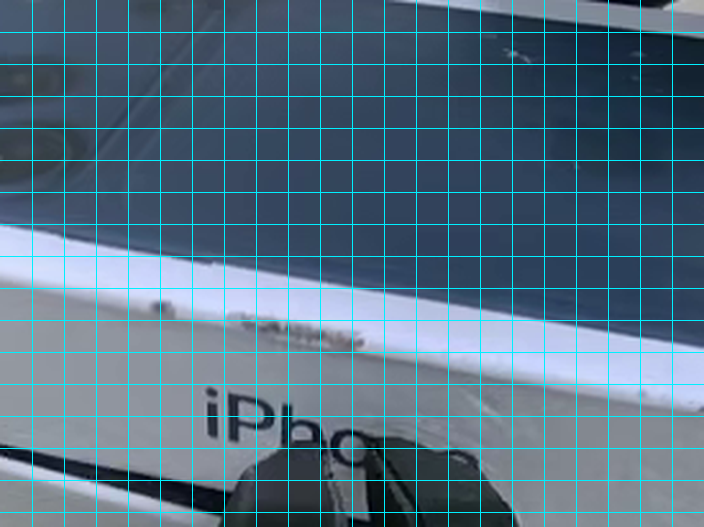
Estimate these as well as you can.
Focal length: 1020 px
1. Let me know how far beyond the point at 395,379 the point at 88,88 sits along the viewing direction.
4.4 centimeters.
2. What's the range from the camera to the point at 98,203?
11.3 centimeters.
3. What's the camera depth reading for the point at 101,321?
10.0 centimeters.
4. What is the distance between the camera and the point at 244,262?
10.4 centimeters.
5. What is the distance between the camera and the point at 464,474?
8.7 centimeters.
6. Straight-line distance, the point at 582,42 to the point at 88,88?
7.1 centimeters.
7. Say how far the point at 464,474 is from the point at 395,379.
1.1 centimeters.
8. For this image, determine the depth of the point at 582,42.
15.4 centimeters.
